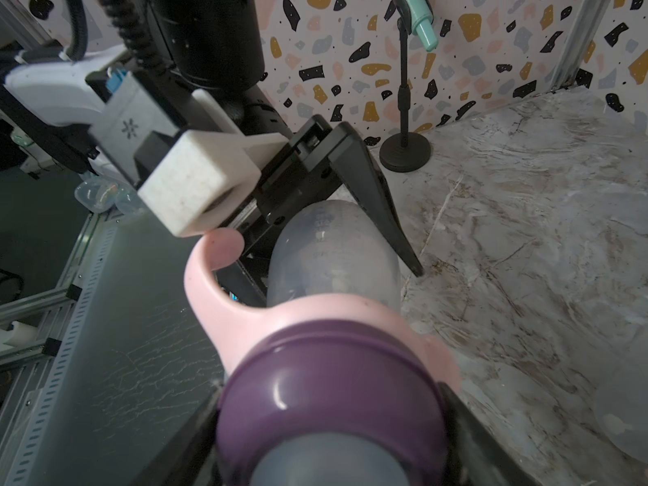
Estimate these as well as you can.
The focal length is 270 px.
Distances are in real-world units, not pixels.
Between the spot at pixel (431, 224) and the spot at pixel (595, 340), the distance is 27.6 centimetres.
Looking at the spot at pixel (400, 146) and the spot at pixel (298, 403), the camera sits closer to the spot at pixel (298, 403).
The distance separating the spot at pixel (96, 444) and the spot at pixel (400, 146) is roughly 76.9 centimetres.
